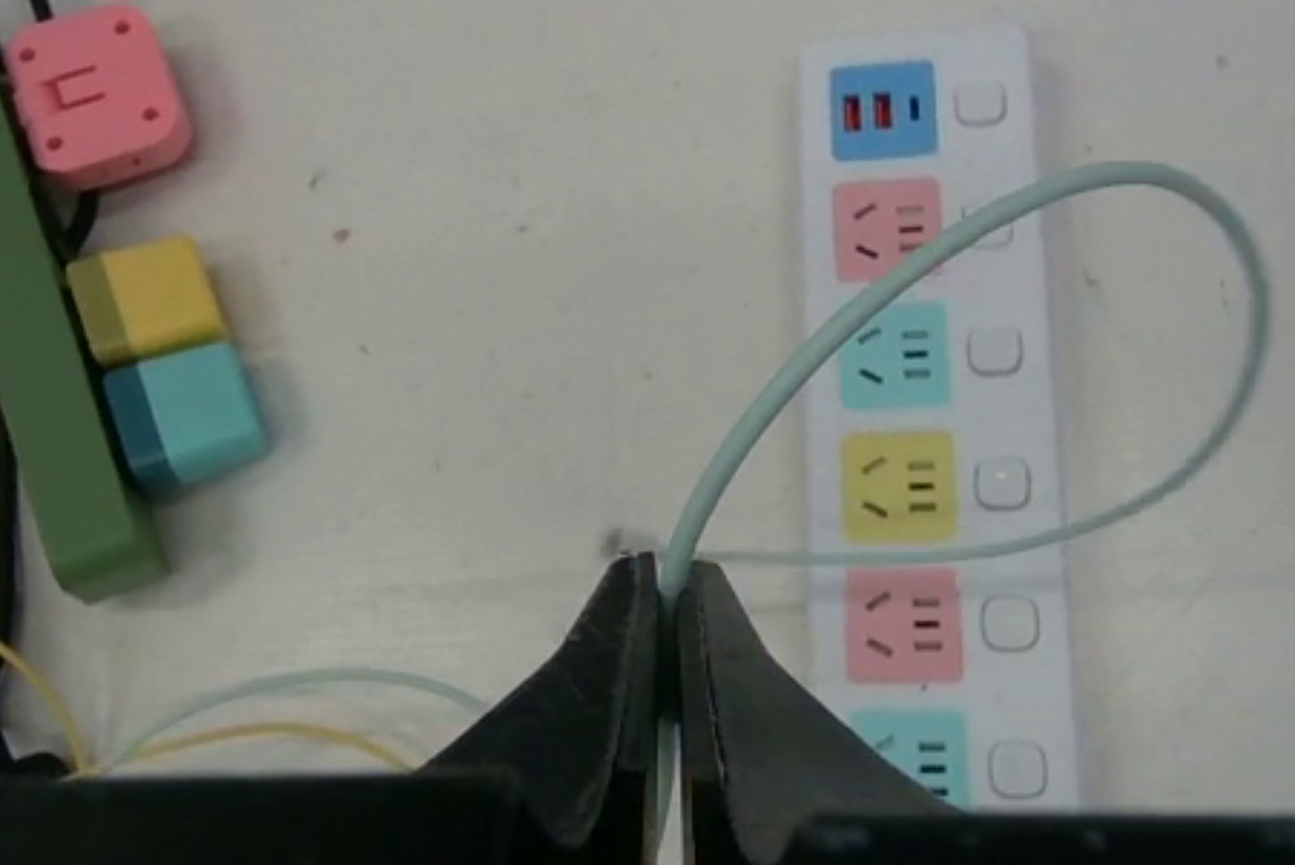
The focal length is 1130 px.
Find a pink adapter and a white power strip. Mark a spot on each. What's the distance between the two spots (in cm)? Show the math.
Pink adapter: pixel (99, 99), depth ≈ 42.4 cm
White power strip: pixel (940, 665), depth ≈ 33.5 cm
Difference across the image ≈ 35.7 cm
Depth difference = 42.4 − 33.5 = 8.9 cm
Distance = √(difference across the image² + depth difference²) = √(35.7² + 8.9²) = 36.8 cm
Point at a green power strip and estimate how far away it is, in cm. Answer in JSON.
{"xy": [99, 535], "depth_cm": 37.0}
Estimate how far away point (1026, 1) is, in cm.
40.6
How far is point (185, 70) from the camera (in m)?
0.459
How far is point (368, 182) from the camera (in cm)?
43.4
